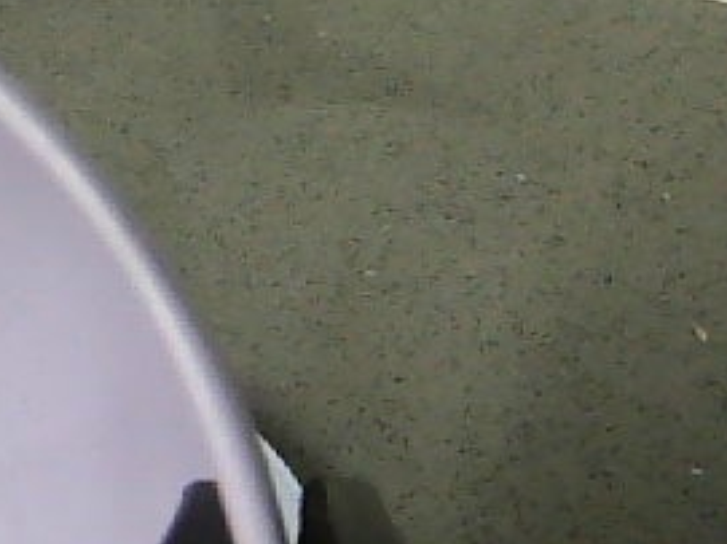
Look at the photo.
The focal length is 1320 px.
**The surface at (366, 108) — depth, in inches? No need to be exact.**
23 in

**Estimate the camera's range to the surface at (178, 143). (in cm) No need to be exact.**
58 cm

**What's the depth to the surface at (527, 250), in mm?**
534 mm

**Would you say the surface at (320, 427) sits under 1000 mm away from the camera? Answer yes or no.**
yes

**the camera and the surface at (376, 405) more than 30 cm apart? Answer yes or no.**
yes

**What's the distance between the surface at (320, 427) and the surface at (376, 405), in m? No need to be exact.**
0.02 m

